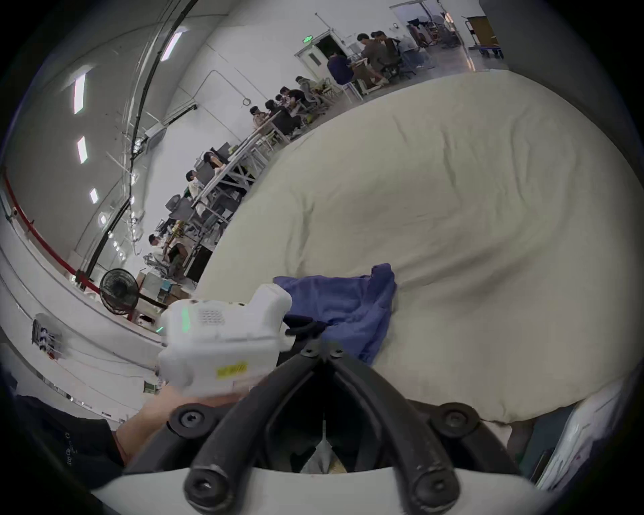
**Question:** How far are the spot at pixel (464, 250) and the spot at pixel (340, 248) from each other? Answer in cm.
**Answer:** I get 25.7 cm.

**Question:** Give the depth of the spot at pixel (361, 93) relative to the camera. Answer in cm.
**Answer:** Depth: 299.2 cm.

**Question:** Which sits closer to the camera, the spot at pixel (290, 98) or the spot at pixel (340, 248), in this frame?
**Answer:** I'd say the spot at pixel (340, 248).

